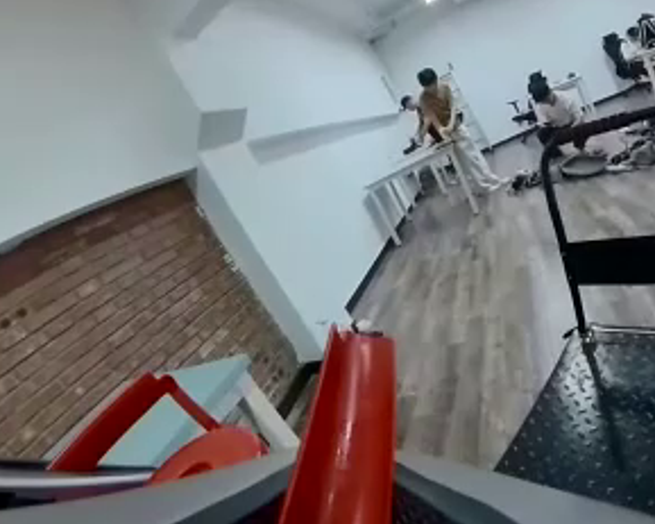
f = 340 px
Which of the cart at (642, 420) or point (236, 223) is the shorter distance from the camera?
Between the cart at (642, 420) and point (236, 223), the one that comes first in depth is the cart at (642, 420).
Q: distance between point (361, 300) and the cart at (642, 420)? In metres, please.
The real-world distance between point (361, 300) and the cart at (642, 420) is approximately 2.215 metres.
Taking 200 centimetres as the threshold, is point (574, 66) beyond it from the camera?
Yes.
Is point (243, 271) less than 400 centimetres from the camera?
Yes.
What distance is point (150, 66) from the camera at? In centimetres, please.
Point (150, 66) appears at a camera distance of 154.5 centimetres.
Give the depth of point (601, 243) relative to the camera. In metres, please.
In camera coordinates, point (601, 243) has a depth of 0.746 metres.
